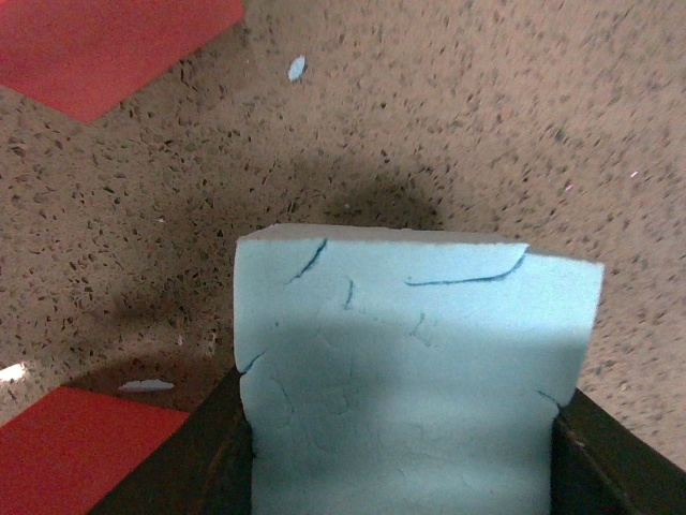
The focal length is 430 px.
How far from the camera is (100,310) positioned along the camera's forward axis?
13.5cm

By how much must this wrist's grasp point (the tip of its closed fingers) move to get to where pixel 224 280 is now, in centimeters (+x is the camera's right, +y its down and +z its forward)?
(-4.8, -1.3, 3.7)

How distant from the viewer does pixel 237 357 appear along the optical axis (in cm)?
7.1

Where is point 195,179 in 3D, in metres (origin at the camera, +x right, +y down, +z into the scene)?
(-0.046, -0.027, 0.135)

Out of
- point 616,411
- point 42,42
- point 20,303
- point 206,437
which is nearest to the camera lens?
point 206,437

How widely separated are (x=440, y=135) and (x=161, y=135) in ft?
0.293

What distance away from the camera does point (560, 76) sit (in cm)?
14.4

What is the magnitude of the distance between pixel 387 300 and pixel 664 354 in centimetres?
14.9

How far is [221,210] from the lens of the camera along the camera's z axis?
13.6 cm

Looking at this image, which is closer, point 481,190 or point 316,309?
point 316,309

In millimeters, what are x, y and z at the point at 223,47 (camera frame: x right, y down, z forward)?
(-37, -67, 131)

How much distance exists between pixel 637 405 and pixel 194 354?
164 mm

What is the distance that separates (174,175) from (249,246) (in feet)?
0.261

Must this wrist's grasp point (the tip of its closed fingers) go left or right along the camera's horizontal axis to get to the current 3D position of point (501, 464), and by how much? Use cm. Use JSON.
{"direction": "right", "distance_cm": 1.7}

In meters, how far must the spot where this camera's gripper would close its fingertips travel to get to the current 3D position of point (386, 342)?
0.033

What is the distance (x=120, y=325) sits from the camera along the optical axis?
136 millimetres

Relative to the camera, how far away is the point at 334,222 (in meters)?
0.141

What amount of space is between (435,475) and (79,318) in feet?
0.388

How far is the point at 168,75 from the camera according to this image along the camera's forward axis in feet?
0.428

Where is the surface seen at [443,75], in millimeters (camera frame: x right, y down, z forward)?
(33, -62, 140)

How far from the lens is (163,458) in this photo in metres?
0.062

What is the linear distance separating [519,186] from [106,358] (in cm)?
14.8

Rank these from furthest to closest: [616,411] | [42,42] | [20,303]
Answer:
1. [616,411]
2. [20,303]
3. [42,42]

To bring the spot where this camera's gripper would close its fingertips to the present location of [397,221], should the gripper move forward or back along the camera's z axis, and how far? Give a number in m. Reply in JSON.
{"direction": "forward", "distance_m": 0.041}

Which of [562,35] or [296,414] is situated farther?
[562,35]

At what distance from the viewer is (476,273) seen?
69mm
